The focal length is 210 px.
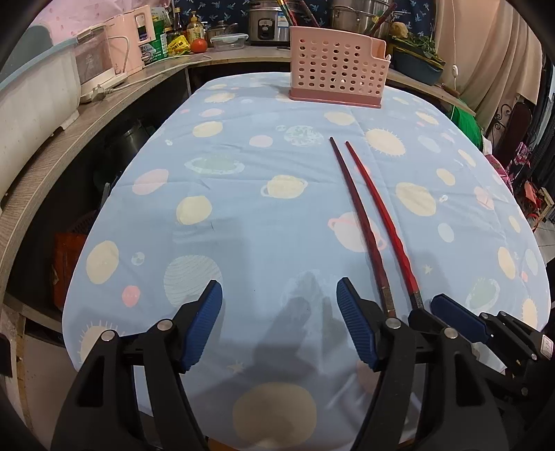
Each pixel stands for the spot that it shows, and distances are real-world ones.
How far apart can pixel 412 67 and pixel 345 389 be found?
95.3cm

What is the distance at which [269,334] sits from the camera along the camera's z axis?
0.13m

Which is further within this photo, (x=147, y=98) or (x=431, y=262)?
(x=147, y=98)

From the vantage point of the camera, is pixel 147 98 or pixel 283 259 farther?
pixel 147 98

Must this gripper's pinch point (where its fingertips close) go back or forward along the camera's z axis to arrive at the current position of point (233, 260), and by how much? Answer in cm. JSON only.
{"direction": "forward", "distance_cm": 2.9}

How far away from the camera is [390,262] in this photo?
15.7 centimetres

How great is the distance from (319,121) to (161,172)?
23.2 centimetres

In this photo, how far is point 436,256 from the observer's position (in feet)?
0.52

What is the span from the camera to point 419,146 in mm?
265

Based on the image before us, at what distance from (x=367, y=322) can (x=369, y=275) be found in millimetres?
82

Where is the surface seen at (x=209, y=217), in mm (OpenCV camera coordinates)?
(-61, -7, 183)

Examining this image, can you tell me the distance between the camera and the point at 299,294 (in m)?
0.14

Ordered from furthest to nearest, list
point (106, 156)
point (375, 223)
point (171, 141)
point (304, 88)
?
point (106, 156) > point (304, 88) > point (171, 141) > point (375, 223)

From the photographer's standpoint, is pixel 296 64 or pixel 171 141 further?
pixel 296 64

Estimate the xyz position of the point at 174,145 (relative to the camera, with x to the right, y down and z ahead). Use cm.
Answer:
(-14.3, -10.9, 25.5)

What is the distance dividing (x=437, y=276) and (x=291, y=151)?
205 millimetres

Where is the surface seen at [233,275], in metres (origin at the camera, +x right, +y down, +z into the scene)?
(-0.033, 0.037, 0.152)

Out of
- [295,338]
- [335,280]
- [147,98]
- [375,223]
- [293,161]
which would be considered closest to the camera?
[295,338]

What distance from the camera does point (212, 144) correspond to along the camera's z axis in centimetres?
25.3

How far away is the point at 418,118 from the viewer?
0.34m

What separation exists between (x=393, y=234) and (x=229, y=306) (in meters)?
0.15

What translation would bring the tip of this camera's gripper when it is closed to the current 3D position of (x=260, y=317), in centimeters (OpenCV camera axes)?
(-1.2, 2.7, 0.3)

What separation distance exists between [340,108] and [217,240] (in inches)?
12.35

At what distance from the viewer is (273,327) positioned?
5.12 inches

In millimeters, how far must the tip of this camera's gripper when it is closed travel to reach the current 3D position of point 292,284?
22

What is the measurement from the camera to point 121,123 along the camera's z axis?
417mm

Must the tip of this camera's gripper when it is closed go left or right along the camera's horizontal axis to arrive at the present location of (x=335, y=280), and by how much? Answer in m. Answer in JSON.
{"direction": "right", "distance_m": 0.042}
